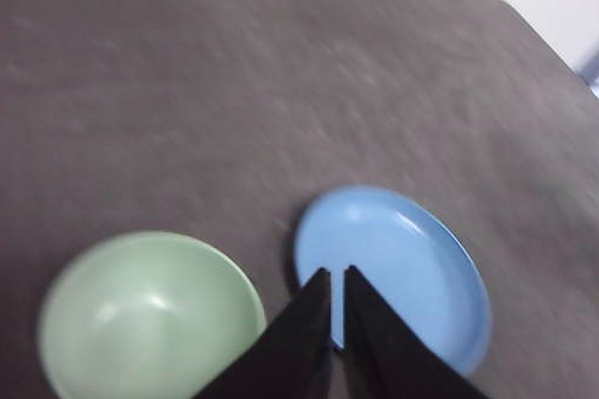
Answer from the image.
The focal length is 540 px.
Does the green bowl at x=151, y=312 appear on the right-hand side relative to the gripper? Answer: No
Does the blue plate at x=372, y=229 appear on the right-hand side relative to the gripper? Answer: Yes
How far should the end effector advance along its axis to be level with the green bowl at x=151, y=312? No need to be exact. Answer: 23cm
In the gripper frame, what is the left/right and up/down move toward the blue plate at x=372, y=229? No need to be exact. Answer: 3cm to the right, then 19cm down
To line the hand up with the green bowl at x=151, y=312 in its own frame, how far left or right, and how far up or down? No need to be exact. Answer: 14cm to the left, then 18cm down
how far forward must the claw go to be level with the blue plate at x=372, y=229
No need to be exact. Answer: 38cm
